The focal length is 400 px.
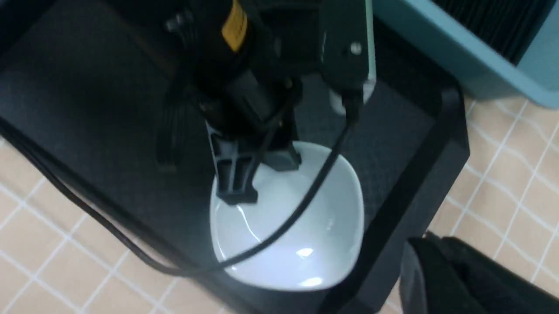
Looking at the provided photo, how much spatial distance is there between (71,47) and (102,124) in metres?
0.080

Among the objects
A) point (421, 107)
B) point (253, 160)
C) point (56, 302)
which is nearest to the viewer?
point (253, 160)

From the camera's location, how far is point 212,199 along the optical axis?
32.1cm

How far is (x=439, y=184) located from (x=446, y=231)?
5.6 cm

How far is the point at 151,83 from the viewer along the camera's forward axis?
0.377 metres

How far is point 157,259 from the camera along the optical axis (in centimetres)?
34.9

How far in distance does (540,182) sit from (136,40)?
41.9 centimetres

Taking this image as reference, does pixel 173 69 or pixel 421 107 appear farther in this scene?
pixel 421 107

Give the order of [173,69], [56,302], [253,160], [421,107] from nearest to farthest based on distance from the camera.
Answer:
[173,69]
[253,160]
[56,302]
[421,107]

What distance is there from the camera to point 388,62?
417 millimetres

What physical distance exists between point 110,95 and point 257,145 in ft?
0.626

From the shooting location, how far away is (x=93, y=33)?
0.377 metres

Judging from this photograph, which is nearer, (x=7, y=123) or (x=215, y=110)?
(x=215, y=110)

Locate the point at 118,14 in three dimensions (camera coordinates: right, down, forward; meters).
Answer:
(-0.076, -0.067, 0.179)

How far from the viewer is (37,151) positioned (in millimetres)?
350

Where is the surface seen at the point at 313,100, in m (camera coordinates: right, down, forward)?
(0.026, -0.064, 0.398)

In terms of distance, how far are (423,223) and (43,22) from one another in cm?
40.1

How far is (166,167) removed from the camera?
0.245 meters

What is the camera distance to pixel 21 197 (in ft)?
1.127

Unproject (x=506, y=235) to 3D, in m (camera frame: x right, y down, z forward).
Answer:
(0.223, 0.073, 0.406)

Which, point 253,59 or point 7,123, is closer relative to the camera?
point 253,59

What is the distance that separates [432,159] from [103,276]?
1.041 feet

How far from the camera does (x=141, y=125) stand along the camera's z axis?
0.369 m
